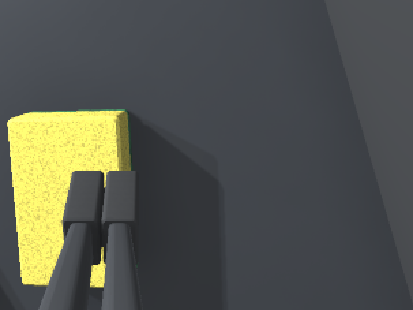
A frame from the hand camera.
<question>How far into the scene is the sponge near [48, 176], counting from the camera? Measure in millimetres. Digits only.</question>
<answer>331</answer>
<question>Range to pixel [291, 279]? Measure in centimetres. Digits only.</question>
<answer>37.3</answer>
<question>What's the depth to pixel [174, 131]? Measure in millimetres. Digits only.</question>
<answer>356</answer>
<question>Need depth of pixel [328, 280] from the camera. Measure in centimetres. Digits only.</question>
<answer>37.2</answer>
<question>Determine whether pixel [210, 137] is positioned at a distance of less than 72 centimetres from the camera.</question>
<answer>Yes</answer>
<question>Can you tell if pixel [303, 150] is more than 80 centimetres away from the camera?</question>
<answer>No</answer>
